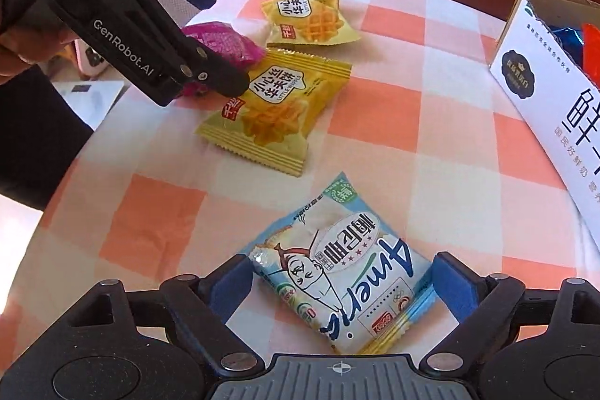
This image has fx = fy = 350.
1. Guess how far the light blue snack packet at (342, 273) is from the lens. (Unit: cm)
The camera is 13.0 cm from the light blue snack packet at (342, 273).
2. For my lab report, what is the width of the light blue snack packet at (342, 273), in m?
Just about 0.066 m.
